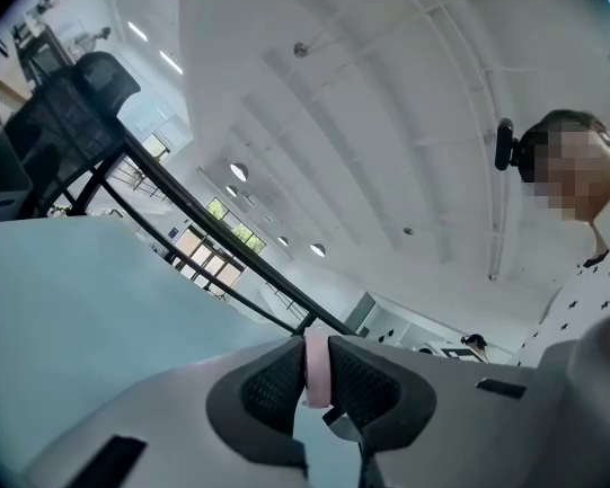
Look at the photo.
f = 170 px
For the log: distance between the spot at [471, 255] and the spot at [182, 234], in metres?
Roughly 9.153 metres in a straight line.

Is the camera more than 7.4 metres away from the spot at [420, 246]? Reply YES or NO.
NO

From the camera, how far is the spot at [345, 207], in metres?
4.575 metres.

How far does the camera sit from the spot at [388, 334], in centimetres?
Roughly 461.3 centimetres.

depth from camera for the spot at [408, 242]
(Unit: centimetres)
It's roughly 389.8 centimetres from the lens.

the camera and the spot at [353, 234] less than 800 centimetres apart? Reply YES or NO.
YES

